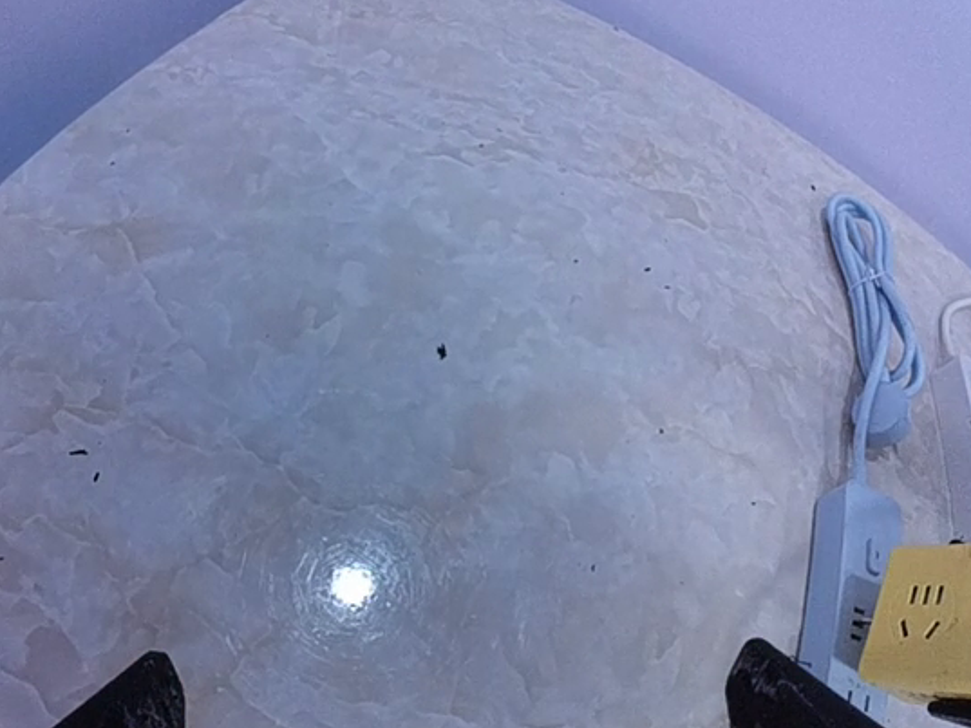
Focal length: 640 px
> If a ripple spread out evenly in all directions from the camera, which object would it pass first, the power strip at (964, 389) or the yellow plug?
the yellow plug
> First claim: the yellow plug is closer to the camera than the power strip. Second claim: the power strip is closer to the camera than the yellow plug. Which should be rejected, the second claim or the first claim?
the second claim
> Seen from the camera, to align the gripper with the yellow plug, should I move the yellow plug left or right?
left
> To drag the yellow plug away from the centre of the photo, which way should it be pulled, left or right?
right
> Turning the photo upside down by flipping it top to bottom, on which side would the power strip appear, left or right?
right
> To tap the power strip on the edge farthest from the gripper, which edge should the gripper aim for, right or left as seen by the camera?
right
